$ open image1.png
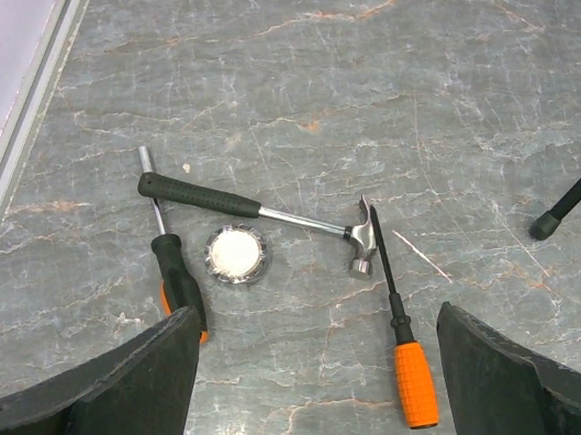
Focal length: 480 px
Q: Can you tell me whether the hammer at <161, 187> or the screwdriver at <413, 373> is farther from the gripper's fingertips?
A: hammer
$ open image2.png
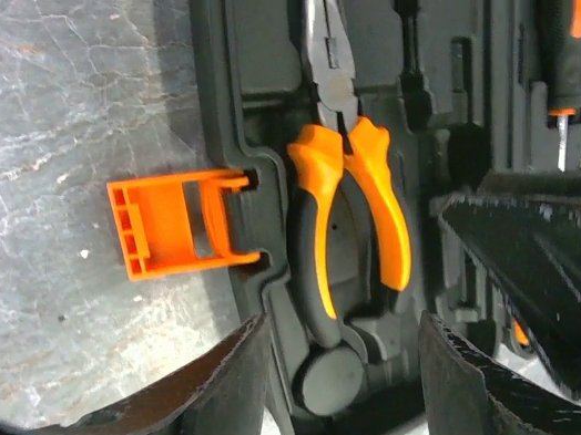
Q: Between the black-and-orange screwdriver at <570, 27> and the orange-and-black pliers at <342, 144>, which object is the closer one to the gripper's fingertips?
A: orange-and-black pliers
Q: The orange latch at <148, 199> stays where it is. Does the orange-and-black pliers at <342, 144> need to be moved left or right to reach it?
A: left
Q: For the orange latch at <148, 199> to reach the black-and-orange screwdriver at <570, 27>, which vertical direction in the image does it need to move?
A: up
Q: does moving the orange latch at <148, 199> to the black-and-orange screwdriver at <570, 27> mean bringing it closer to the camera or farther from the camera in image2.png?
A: farther
